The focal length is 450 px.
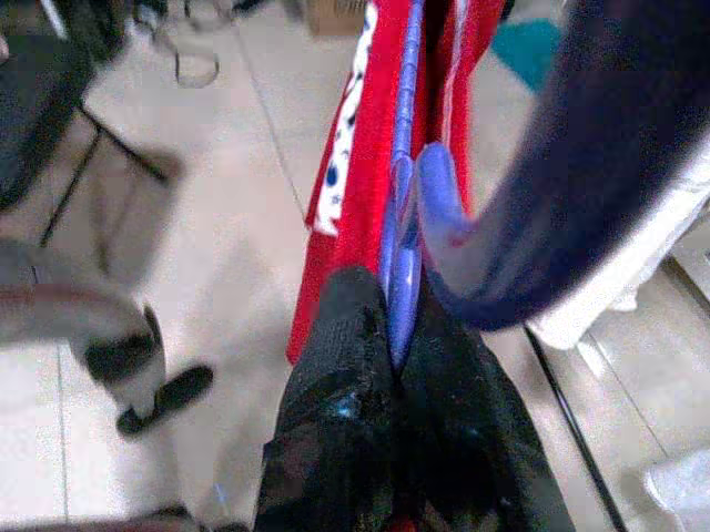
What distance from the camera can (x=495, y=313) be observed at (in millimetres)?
60

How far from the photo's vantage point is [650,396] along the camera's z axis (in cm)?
90.1

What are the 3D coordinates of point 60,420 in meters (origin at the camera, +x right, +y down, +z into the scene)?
(-0.496, 0.269, 0.753)

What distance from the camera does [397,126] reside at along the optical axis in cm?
10.4

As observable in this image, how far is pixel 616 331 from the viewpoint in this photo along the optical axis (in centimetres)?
97.3

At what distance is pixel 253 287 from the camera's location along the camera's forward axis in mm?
905

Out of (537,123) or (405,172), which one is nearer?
(537,123)

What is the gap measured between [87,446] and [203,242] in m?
0.417

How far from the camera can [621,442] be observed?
0.841 meters

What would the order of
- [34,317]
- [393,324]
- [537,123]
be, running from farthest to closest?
[34,317] > [393,324] > [537,123]

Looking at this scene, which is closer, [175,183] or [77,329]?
[77,329]

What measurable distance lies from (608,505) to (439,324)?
93.0cm

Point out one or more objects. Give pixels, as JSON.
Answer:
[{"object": "purple hanger", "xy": [401, 237]}]

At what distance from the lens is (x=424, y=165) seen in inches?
2.74

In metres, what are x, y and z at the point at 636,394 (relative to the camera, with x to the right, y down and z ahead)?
(0.565, 0.268, 0.899)

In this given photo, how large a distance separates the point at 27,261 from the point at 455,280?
1.439ft

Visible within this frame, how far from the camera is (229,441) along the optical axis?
2.499 ft
